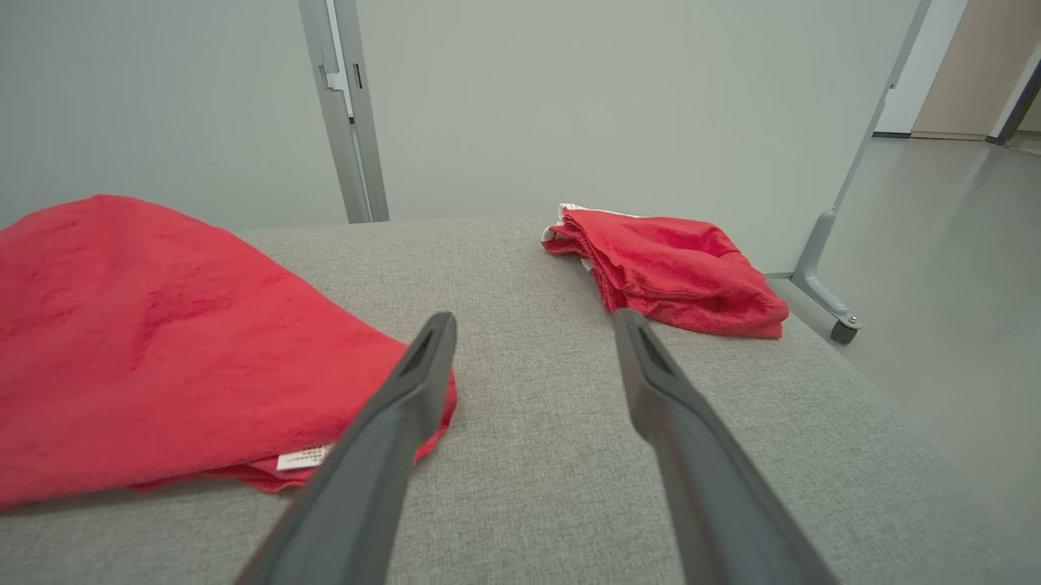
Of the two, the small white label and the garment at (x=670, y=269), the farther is the garment.
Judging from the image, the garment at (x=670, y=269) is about 19.5 cm long.
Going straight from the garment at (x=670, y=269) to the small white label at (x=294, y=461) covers 26.3 cm.
